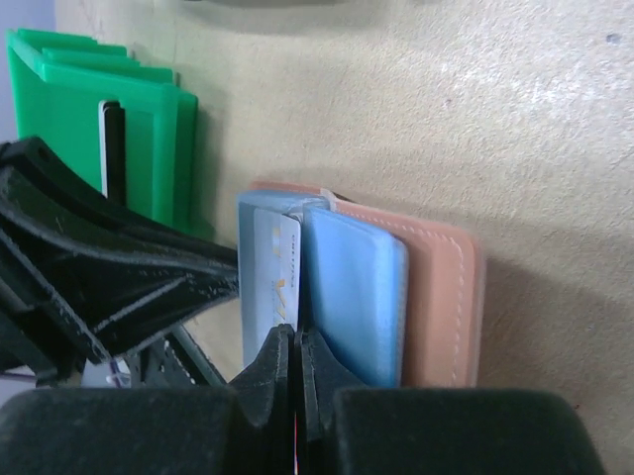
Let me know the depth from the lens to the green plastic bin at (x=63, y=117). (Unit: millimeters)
342 mm.

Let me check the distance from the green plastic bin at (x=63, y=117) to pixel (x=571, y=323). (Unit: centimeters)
37.5 cm.

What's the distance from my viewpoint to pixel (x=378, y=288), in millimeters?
109 mm.

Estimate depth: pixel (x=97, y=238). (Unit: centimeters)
17.8 cm.

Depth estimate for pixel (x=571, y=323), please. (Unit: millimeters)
113 mm.

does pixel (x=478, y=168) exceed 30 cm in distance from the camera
No.

